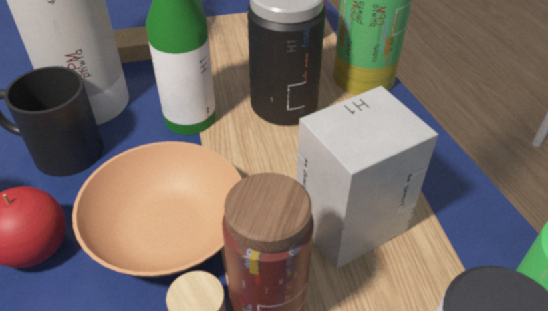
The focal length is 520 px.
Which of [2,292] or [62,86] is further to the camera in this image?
[62,86]

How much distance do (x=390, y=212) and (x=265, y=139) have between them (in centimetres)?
17.9

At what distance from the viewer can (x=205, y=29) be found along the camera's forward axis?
1.629 feet

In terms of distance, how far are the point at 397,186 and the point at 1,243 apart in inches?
12.38

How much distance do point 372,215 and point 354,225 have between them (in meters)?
0.018

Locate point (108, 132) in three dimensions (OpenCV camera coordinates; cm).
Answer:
(-18.2, -2.5, 57.0)

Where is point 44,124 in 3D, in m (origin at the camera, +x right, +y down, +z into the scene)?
(-0.209, -0.028, 0.474)

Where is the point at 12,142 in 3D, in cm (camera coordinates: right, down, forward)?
(-27.9, -1.4, 55.8)

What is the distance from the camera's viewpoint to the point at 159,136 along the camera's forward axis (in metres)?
0.566

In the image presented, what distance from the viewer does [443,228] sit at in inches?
19.00

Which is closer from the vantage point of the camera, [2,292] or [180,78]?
[2,292]

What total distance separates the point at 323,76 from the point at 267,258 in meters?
0.362

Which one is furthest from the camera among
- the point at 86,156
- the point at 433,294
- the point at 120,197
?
the point at 86,156

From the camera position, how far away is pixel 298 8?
47.7 centimetres

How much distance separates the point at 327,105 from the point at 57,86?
0.955 feet

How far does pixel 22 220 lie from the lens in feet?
1.359

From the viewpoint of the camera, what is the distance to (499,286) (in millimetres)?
316

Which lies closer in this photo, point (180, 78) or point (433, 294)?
point (433, 294)

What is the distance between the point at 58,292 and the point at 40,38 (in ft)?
0.774

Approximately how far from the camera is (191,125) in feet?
1.830

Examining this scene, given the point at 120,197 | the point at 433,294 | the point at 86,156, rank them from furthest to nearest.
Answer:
1. the point at 86,156
2. the point at 120,197
3. the point at 433,294

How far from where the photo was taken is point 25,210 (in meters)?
0.418

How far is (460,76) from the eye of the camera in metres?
1.995
